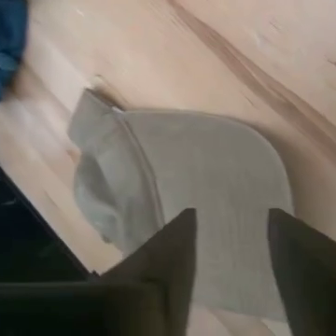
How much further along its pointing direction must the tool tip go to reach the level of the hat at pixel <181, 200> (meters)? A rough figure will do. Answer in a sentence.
In the pointing direction, the distance still to close between the jaws and the hat at pixel <181, 200> is 0.06 m.
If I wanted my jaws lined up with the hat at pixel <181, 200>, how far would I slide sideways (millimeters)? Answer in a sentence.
The side-to-side move that centers the gripper on the hat at pixel <181, 200> is 25 mm to the left.
